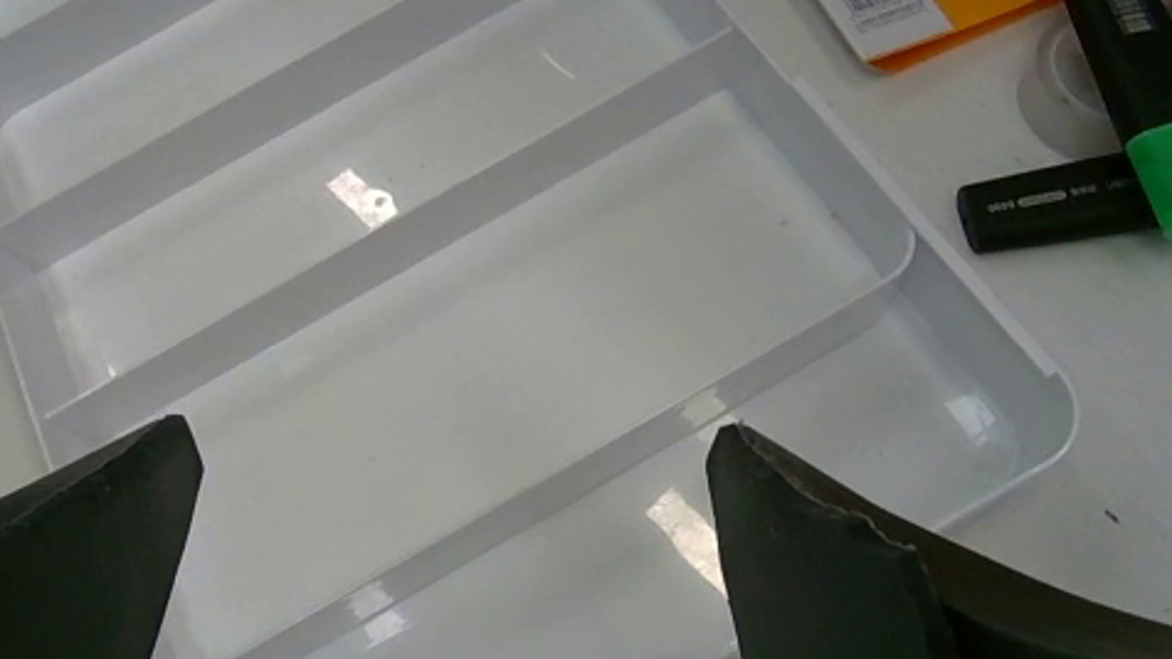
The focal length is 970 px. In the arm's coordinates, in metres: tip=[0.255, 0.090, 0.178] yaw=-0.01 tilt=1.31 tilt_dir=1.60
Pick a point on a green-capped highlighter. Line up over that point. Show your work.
Green-capped highlighter: pixel (1158, 97)
Spot straight below the gripper: (556, 605)
Gap right in the image ~ 0.189 m
Gap up in the image ~ 0.138 m
Image right, in the arm's axes = (cos(yaw), sin(yaw)) = (cos(-0.01), sin(-0.01)) = (1.000, -0.010)
Image up, in the arm's axes = (-sin(yaw), cos(yaw)) = (0.010, 1.000)
Move = gap right * image right + gap up * image up = 0.189 * (1.000, -0.010) + 0.138 * (0.010, 1.000) = (0.190, 0.136) m
Target = tip + move = (0.255, 0.090) + (0.190, 0.136) = (0.445, 0.226) m
Length of the move = sqrt(0.190**2 + 0.136**2) = 0.234 m
Lined up already (within 0.02 m)? 0.234 >= 0.02, so no
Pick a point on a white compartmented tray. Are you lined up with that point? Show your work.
White compartmented tray: pixel (368, 159)
Spot straight below the gripper: (556, 605)
Gap right in the image ~ -0.067 m
Gap up in the image ~ 0.163 m
Image right, in the arm's axes = (cos(yaw), sin(yaw)) = (cos(-0.01), sin(-0.01)) = (1.000, -0.010)
Image up, in the arm's axes = (-sin(yaw), cos(yaw)) = (0.010, 1.000)
Move = gap right * image right + gap up * image up = -0.067 * (1.000, -0.010) + 0.163 * (0.010, 1.000) = (-0.065, 0.164) m
Target = tip + move = (0.255, 0.090) + (-0.065, 0.164) = (0.190, 0.254) m
Length of the move = sqrt((-0.065)**2 + 0.164**2) = 0.176 m
Lined up (within 0.02 m)? 0.176 >= 0.02, so no
